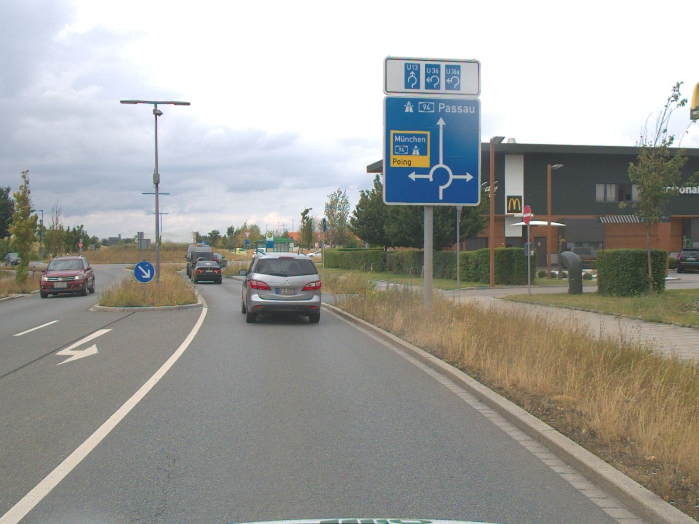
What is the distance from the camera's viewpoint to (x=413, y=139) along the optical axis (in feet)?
58.0

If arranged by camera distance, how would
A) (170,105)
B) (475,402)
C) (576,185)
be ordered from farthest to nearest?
1. (576,185)
2. (170,105)
3. (475,402)

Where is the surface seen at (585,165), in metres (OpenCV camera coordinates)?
(19.48, -7.63, 58.48)

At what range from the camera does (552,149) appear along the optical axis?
55730 mm

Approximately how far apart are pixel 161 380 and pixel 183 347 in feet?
10.4

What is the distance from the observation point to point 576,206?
2294 inches

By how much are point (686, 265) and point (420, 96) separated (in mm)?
37408

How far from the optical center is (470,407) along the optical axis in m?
7.38

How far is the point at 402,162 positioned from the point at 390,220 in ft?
71.9

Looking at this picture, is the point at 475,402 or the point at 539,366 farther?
the point at 539,366

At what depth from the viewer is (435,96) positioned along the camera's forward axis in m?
17.7

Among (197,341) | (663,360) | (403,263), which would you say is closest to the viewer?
(663,360)

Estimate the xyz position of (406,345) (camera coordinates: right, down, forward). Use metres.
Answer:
(0.96, 1.34, 11.97)

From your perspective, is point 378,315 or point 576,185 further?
point 576,185

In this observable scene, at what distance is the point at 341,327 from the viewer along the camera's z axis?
52.2ft

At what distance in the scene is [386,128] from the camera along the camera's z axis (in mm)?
17575

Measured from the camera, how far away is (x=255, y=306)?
1552 cm

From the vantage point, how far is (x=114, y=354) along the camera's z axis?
11.2m

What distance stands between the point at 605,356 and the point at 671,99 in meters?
14.7

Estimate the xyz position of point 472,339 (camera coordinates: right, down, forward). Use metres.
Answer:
(1.94, 1.17, 11.10)

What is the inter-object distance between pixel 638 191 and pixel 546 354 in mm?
14199

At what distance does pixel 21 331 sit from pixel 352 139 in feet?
28.6

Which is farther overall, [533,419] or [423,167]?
[423,167]
